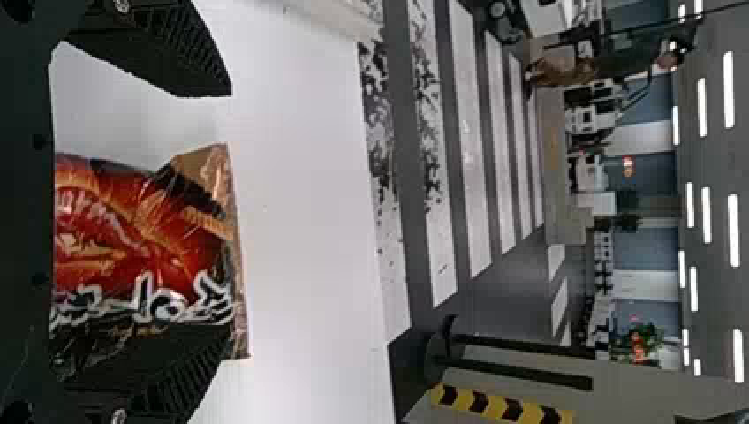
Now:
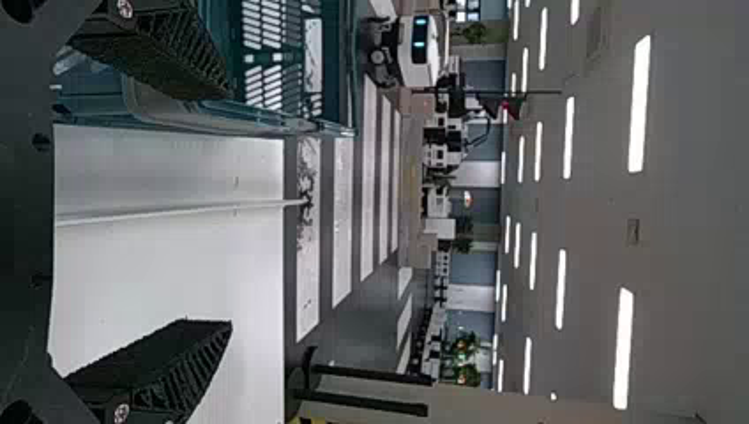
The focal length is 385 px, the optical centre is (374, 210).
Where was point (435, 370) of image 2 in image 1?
[604, 359]
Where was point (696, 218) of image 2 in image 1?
out of view
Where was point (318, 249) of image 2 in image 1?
[450, 214]
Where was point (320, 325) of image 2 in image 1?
[458, 295]
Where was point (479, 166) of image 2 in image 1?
[642, 129]
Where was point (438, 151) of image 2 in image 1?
[585, 113]
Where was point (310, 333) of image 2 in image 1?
[447, 300]
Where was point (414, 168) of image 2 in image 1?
[555, 137]
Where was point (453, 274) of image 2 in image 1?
[618, 258]
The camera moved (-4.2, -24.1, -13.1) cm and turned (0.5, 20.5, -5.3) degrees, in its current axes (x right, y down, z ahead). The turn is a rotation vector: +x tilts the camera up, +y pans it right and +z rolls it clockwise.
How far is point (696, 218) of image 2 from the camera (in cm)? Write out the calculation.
Match in image 1: out of view, so can't triangulate
Depth by eye ≈ 271.7 cm
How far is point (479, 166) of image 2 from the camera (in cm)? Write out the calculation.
Match in image 1: (642, 129)
Lens distortion: small
Without the rotation = (642, 129) rotated by (-0.5, -20.5, 5.3) degrees = (477, 160)
Shift in y = 160 - 166 = -6 px, too small to triangulate
Depth by eye ≈ 1357.1 cm
